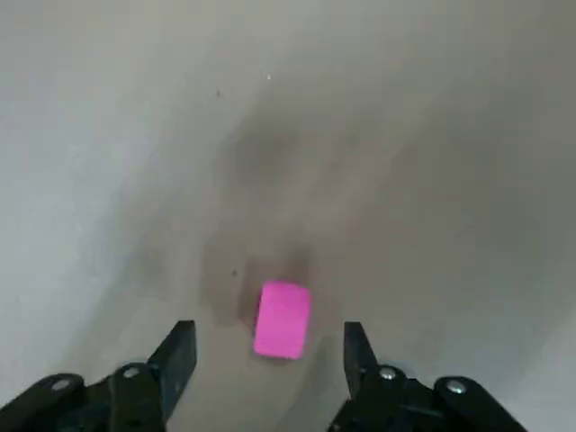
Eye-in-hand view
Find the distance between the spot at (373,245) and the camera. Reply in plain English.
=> Seen from the camera, the spot at (373,245) lies at a depth of 17.1 centimeters.
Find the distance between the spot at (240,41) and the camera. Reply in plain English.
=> Seen from the camera, the spot at (240,41) lies at a depth of 15.6 centimeters.
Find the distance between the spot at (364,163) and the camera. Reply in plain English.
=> Seen from the camera, the spot at (364,163) lies at a depth of 16.5 centimeters.
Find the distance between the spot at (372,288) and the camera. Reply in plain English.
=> Seen from the camera, the spot at (372,288) lies at a depth of 17.4 centimeters.
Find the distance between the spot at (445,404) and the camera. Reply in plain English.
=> Seen from the camera, the spot at (445,404) lies at a depth of 9.1 centimeters.
